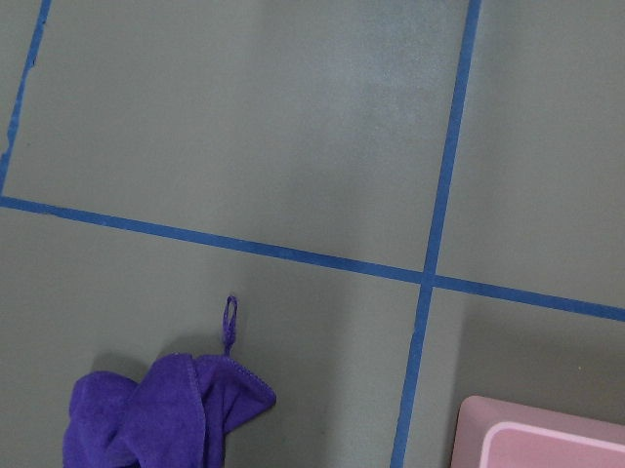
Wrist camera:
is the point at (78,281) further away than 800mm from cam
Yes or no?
No.
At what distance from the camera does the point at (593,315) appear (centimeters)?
Approx. 35.6cm.
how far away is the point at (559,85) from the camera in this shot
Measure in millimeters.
Approx. 376mm.
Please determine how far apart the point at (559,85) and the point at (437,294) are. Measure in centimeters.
Approx. 20.3cm.
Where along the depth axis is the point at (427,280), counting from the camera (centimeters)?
Approx. 37.2cm.
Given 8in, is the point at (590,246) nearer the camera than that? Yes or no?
No.
